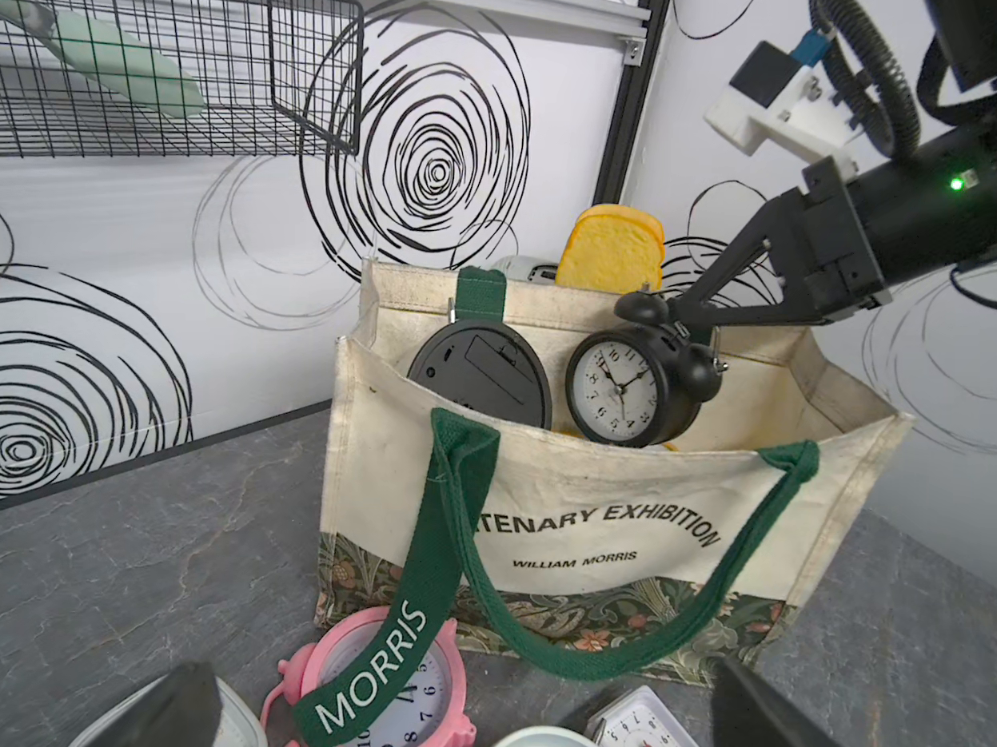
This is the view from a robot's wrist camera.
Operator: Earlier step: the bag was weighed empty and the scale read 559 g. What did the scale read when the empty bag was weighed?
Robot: 559 g
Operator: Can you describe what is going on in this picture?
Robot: A black robot gripper holds a black alarm clock at the opening of a cream canvas tote bag, with more clocks around it on a grey surface.
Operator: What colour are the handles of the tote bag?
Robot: Dark green
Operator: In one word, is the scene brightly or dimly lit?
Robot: Brightly
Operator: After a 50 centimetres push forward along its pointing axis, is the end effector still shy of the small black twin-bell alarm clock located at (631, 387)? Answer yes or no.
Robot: No
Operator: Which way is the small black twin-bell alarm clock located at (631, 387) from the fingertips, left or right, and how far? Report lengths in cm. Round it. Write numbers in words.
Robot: Right eleven centimetres
